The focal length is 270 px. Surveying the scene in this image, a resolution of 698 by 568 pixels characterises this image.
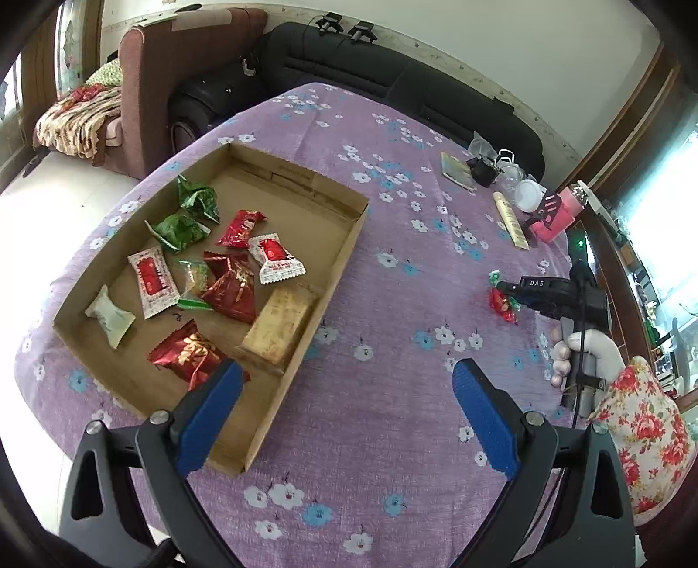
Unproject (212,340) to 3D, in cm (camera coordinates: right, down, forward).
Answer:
(-11.0, 4.3, 19.8)

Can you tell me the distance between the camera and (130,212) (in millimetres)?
219

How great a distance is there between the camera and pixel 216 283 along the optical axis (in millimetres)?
190

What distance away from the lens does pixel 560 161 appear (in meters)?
1.265

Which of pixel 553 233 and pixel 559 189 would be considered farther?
pixel 559 189

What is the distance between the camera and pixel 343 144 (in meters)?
0.421

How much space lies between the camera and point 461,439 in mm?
225

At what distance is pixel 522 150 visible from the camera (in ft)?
3.862

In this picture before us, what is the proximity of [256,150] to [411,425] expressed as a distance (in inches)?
13.67

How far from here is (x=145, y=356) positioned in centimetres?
16.9

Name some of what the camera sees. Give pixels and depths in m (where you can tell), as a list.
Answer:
- black sofa (392, 83): 1.096 m
- brown armchair (174, 78)
- shallow cardboard tray (349, 244): 0.270 m
- floral sleeve (645, 428)
- pale glove (603, 348)

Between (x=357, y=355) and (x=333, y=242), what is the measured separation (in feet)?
0.418

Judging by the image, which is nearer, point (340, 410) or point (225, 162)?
point (340, 410)

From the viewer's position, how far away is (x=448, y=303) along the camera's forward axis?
0.311 meters

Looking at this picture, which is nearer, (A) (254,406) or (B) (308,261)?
(A) (254,406)

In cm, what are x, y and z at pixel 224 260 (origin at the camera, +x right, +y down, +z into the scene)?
(-9.9, -2.3, 20.1)

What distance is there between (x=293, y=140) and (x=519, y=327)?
1.482 ft

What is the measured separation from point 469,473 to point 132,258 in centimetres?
39.4
